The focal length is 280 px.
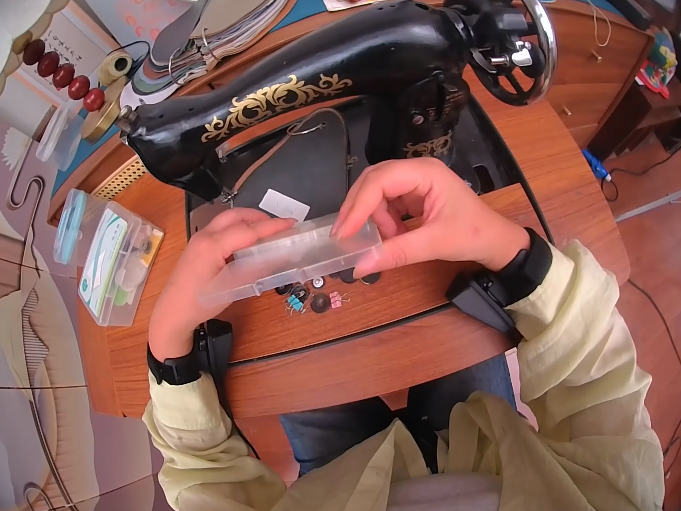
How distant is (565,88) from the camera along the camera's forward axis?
433 mm

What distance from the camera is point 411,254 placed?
6.88 inches

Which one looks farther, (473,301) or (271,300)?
(271,300)

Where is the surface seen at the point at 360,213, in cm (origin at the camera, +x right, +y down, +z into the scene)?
(1.2, -2.7, 17.9)

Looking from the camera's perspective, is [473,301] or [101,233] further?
[101,233]

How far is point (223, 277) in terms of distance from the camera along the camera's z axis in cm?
22.5

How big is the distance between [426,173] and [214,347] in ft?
0.812

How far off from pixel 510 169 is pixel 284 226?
0.894ft

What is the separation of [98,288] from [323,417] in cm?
40.8

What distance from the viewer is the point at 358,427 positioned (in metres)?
0.409

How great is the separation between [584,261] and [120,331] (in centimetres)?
61.2

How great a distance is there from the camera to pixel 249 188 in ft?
1.055

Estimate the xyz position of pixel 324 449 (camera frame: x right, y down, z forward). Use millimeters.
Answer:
(-27, 334, 402)

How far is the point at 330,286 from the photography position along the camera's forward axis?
294 mm

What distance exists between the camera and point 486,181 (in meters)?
0.305

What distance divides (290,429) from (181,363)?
11.88 inches

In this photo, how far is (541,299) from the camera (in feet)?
0.574

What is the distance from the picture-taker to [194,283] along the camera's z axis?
21.3 centimetres

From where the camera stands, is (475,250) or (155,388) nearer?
(475,250)

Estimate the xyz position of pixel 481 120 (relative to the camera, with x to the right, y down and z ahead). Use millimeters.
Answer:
(187, -179, 308)

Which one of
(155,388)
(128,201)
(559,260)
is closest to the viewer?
(559,260)

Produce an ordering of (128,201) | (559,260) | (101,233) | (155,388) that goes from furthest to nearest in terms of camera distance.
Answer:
(128,201)
(101,233)
(155,388)
(559,260)

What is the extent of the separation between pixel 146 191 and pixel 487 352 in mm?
562
